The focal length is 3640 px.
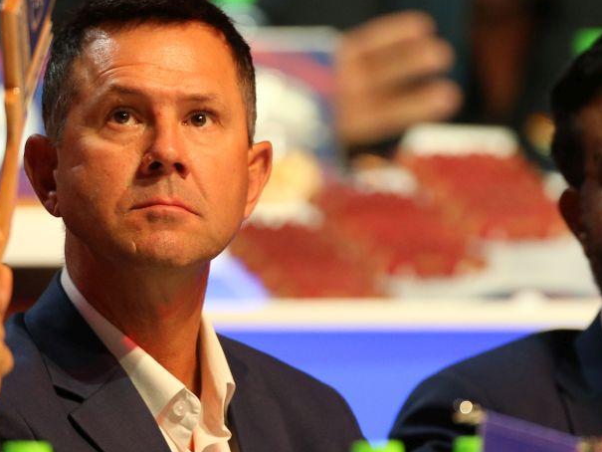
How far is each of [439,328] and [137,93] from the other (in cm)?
284

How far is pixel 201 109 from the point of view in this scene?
4776 millimetres

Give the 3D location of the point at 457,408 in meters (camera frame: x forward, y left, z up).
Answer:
(5.32, -0.23, -0.27)

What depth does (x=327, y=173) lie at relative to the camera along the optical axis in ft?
29.5

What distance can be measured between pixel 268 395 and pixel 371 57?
574 cm

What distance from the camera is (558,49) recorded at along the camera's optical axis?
41.2 feet

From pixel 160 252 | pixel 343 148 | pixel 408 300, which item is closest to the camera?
pixel 160 252

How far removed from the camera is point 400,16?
465 inches

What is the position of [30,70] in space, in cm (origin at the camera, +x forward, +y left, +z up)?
(387, 29, 17)

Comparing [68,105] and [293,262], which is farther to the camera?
[293,262]

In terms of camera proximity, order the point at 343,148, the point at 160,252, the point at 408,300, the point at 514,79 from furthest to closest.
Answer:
1. the point at 514,79
2. the point at 343,148
3. the point at 408,300
4. the point at 160,252

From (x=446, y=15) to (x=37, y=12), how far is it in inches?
321

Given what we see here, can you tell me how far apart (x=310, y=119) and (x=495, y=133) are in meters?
1.43

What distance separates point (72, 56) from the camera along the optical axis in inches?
194

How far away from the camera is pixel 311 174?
8922 millimetres

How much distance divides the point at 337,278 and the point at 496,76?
4.57 metres

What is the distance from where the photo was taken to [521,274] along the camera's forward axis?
820 centimetres

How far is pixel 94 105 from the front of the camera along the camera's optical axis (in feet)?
15.6

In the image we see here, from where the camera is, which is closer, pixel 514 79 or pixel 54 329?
pixel 54 329

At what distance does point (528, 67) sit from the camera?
40.9 ft

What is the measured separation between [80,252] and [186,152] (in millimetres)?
276

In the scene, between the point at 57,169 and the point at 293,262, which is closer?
the point at 57,169

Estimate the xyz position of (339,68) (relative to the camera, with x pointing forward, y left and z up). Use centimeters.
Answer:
(1043, -11, 45)
